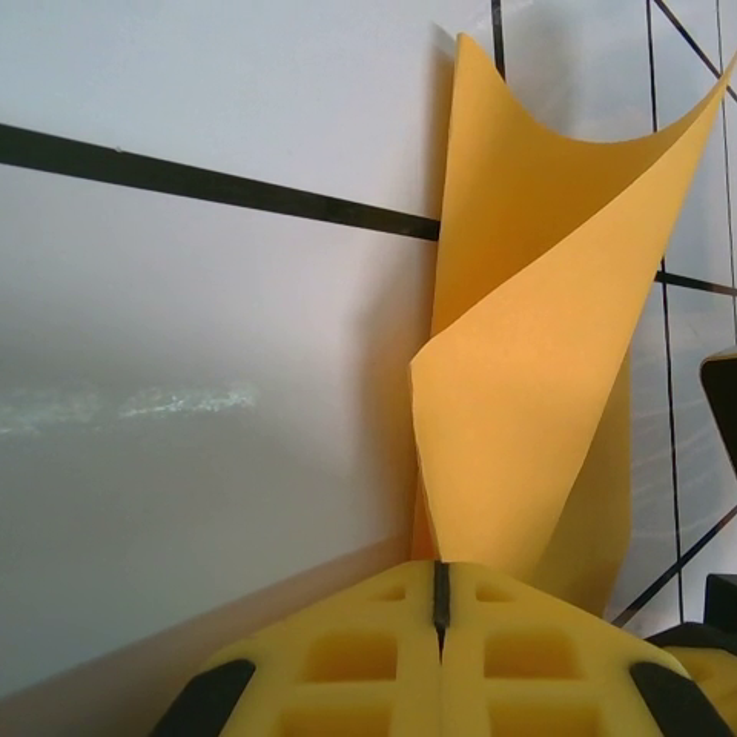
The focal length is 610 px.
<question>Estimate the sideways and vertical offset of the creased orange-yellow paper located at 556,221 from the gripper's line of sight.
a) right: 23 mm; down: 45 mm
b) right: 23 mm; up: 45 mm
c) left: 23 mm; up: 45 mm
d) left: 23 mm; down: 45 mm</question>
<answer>b)</answer>
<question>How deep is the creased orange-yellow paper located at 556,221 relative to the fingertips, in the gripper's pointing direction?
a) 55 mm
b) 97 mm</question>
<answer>a)</answer>
